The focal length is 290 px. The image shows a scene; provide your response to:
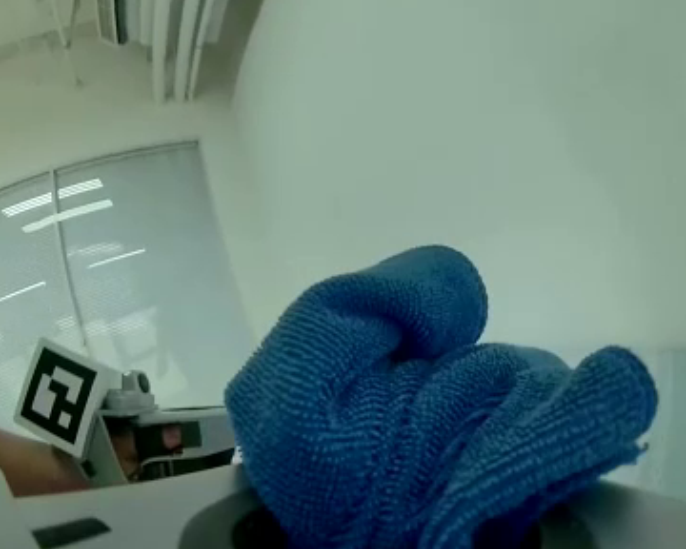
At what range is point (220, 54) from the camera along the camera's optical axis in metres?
2.037

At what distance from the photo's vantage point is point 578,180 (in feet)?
1.279

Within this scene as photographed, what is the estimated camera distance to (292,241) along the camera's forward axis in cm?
156.3

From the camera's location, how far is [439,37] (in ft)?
1.778

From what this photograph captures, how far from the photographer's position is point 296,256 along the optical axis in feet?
5.140

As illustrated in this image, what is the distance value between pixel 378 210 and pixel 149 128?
1.986 meters

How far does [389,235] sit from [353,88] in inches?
19.29

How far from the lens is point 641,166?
29.4 centimetres

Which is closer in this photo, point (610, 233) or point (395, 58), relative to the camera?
point (610, 233)

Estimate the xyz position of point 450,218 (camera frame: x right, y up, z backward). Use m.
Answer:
(0.258, 0.140, -0.661)

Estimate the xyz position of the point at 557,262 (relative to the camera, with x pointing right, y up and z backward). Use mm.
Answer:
(404, 30, -455)

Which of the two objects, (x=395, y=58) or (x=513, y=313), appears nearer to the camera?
(x=513, y=313)

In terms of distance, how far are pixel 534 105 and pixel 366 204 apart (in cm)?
58.5

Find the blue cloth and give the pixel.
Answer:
[416,393]

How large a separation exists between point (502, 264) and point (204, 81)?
254.2 cm

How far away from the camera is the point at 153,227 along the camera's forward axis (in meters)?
1.816

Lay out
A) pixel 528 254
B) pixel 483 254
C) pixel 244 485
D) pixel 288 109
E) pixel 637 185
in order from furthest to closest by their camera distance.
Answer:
pixel 288 109 > pixel 483 254 > pixel 528 254 > pixel 637 185 > pixel 244 485

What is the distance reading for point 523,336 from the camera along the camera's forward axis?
1.799 feet
